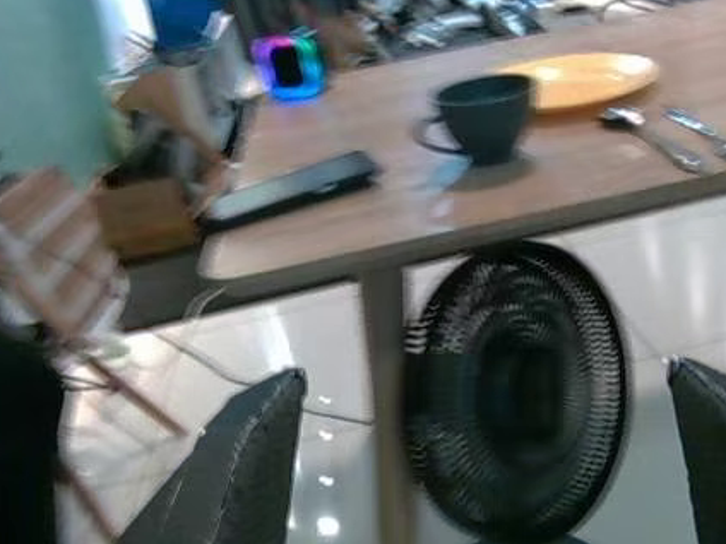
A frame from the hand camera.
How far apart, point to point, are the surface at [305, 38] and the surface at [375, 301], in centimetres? My estimate is 48.6 cm.
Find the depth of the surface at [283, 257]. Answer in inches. Looks like 21.5 in.
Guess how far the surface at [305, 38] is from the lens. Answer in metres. 0.988 m, roughly.
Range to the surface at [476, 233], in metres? The surface at [476, 233] sits about 0.519 m away.
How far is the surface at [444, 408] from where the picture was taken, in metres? About 0.698 m.
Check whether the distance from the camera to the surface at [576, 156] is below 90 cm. yes
